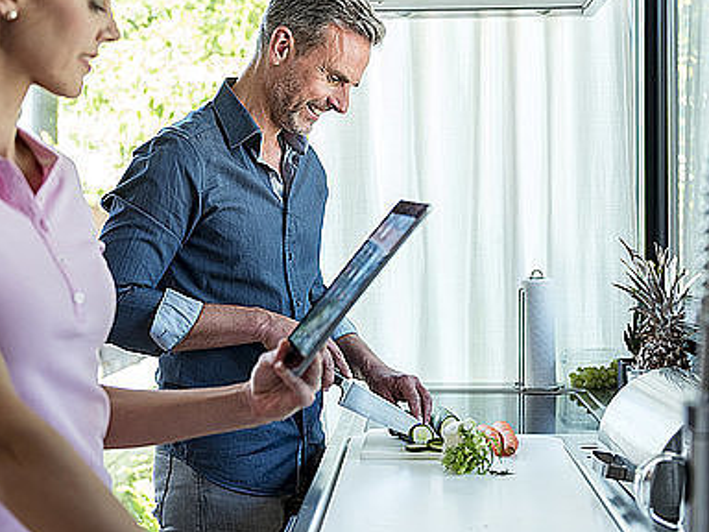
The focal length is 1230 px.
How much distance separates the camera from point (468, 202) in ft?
8.79

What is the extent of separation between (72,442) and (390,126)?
1772 millimetres

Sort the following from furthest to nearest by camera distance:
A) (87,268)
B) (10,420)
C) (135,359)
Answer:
(135,359)
(87,268)
(10,420)

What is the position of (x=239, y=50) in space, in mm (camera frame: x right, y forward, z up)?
(-288, 3050, 536)

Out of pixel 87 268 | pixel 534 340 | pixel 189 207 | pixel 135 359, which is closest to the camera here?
pixel 87 268

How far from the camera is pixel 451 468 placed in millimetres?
1605

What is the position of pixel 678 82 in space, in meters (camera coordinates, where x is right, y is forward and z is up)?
(0.64, 2.38, 0.36)

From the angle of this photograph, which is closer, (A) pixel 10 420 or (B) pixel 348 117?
(A) pixel 10 420

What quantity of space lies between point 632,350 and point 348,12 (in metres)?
0.71

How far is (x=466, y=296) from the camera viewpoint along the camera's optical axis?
106 inches

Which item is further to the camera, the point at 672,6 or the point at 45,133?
the point at 45,133

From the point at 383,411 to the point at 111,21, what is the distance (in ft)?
2.60

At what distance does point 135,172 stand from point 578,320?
1.22m

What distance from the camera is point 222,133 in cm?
181

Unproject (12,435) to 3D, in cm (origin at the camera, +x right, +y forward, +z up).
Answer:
(-22, 81, -11)

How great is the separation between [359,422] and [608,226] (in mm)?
894

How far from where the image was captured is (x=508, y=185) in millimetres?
2672

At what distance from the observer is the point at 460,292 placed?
2692mm

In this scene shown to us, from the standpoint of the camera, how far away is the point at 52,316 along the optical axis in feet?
3.19

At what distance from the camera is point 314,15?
185 cm

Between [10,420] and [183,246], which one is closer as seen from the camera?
[10,420]

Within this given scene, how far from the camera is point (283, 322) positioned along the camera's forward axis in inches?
67.5

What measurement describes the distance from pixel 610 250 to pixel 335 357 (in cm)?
109
